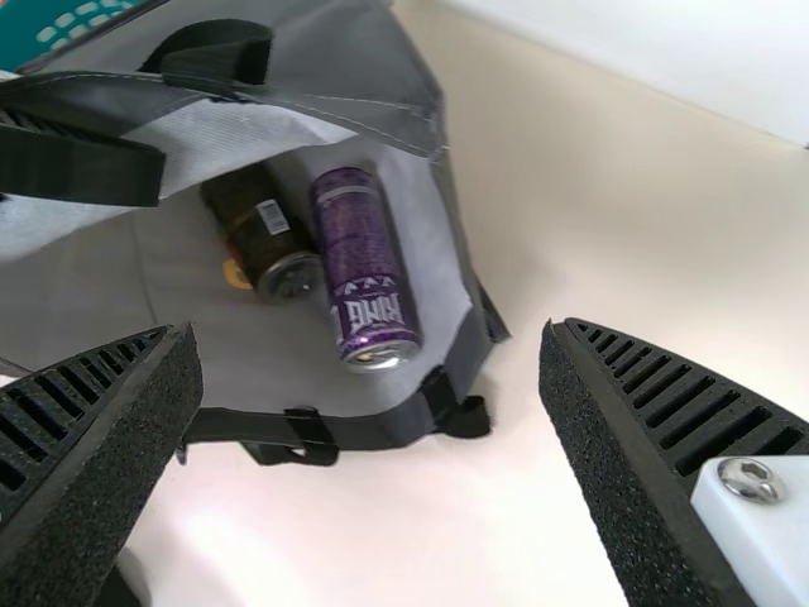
Input: I'm curious how wide the purple can is.
Output: 5.8 centimeters
Input: Report the longest visible dimension of the purple can.
Output: 17.0 centimeters
Input: What's the camera's distance to the purple can?
Output: 36.9 centimeters
